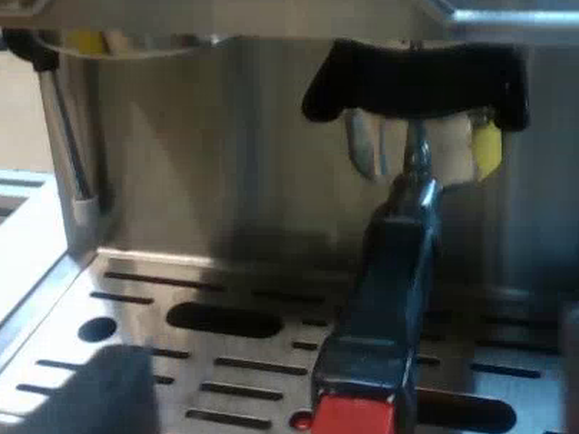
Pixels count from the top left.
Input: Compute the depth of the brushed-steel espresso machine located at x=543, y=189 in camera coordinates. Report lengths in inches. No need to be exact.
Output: 15 in or so.
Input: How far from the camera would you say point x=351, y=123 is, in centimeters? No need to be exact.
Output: Depth: 30 cm.
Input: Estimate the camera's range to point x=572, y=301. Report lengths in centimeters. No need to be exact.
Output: Roughly 40 cm from the viewpoint.
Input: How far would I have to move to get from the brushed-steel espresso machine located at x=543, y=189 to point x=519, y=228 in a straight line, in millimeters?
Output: approx 23 mm
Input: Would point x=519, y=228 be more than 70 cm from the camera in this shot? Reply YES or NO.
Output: NO
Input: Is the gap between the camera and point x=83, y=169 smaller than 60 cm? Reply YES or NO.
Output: YES
